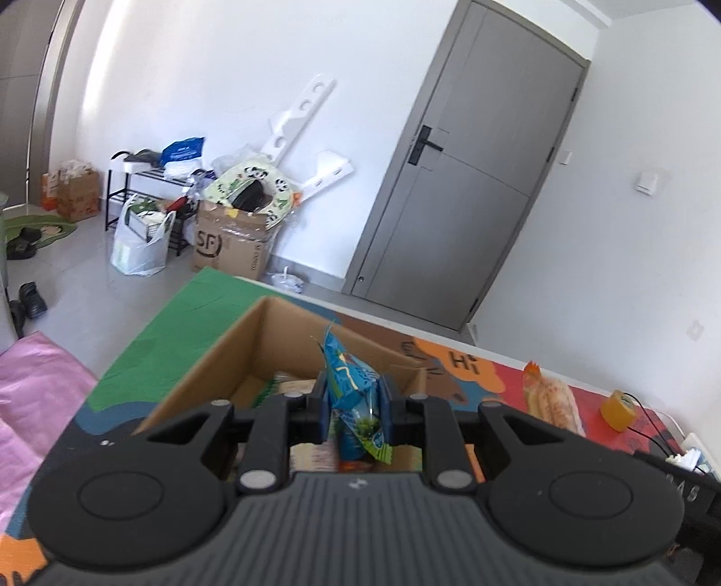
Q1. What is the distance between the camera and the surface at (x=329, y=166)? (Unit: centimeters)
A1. 159.1 cm

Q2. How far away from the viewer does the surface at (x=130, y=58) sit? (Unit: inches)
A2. 51.4 in

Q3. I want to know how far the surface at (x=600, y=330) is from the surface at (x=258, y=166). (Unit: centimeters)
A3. 155.6 cm

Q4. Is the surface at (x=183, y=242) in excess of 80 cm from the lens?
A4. Yes

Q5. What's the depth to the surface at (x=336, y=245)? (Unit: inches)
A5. 75.2 in

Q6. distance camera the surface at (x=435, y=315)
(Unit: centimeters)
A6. 211.7 cm

